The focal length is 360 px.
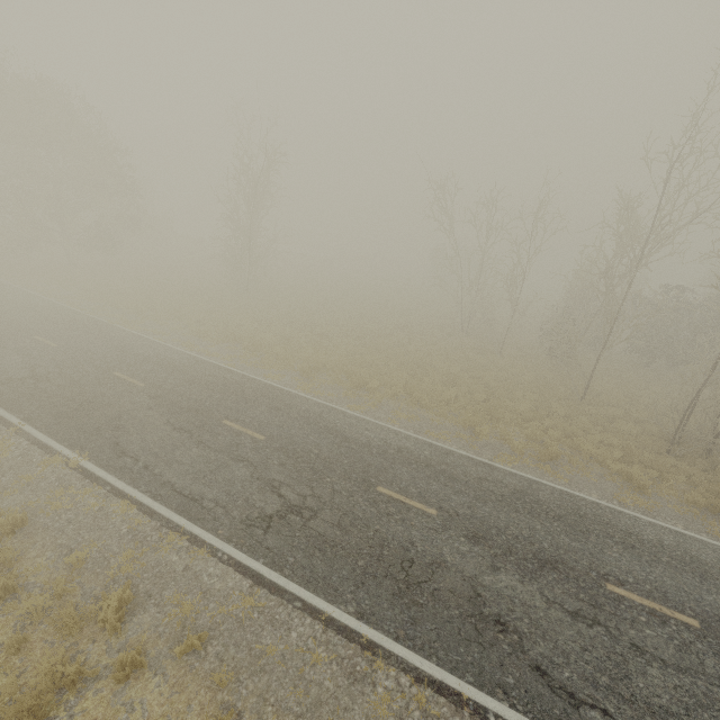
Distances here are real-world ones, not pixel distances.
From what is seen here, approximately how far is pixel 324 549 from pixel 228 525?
2.37 m

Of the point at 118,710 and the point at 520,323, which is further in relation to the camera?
the point at 520,323

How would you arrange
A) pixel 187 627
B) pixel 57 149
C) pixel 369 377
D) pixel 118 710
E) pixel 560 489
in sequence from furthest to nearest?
pixel 57 149
pixel 369 377
pixel 560 489
pixel 187 627
pixel 118 710

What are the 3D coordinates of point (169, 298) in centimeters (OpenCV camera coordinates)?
(-1390, -447, 2625)

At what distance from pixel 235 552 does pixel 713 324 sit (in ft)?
102

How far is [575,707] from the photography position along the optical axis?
616cm

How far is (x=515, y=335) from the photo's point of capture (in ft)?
99.6

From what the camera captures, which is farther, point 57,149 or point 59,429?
point 57,149

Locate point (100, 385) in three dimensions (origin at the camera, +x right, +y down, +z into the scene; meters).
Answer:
(-9.77, 0.95, 13.57)

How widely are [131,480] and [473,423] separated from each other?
39.3 feet

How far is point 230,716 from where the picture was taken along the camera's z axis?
542 cm

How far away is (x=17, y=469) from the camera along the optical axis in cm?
958

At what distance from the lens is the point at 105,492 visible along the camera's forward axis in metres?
9.23

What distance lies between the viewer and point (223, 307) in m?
26.5

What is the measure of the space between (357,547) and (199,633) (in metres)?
3.52

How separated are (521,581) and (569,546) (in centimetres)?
214

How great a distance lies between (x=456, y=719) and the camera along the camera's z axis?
5910 mm

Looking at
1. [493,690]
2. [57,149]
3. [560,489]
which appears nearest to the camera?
[493,690]

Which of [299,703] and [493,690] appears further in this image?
[493,690]

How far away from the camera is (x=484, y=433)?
14.4m

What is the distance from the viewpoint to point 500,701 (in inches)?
241

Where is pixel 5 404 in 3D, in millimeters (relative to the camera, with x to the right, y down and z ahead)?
(-11677, 1462, 11844)
